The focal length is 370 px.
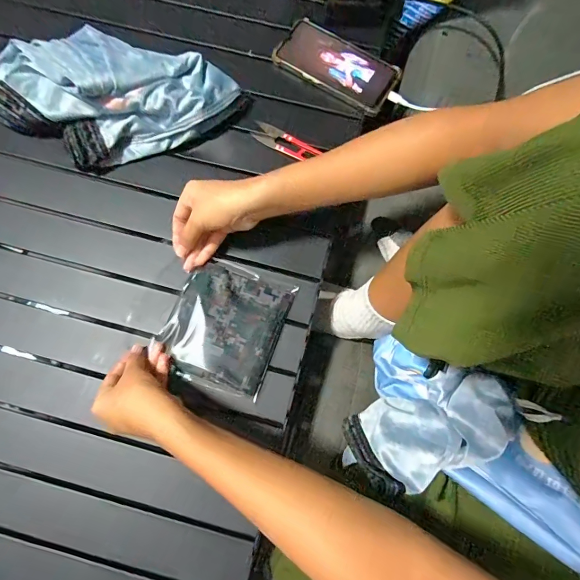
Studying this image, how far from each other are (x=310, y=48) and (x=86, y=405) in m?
0.539

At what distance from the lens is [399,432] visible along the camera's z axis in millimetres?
390

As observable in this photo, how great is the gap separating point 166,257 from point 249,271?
106 mm

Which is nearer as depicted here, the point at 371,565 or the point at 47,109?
the point at 371,565

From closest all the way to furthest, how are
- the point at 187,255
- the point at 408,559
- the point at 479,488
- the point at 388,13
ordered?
the point at 408,559 → the point at 479,488 → the point at 187,255 → the point at 388,13

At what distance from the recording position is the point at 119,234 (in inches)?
17.98

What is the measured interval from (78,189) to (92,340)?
0.195 m

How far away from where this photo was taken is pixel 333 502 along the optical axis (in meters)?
0.264

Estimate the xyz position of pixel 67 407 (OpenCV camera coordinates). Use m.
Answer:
(-0.251, 0.132, 0.405)

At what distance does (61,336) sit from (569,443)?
54.6 centimetres

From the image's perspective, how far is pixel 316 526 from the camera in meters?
0.254

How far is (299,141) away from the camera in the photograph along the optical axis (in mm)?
489

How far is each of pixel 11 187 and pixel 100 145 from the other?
0.132 meters

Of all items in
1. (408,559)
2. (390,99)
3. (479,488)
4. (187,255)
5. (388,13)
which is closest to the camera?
(408,559)

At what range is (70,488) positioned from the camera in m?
0.383

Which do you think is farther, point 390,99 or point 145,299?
point 390,99

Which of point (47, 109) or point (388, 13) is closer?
point (47, 109)

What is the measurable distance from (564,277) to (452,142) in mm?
163

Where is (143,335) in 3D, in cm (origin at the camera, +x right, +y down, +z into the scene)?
(-17.2, 5.4, 42.5)

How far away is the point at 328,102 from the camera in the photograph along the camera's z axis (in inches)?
20.13

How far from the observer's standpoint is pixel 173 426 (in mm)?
296

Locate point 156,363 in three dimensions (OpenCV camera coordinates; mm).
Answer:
(-143, 79, 387)

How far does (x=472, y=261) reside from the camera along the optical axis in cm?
23.7
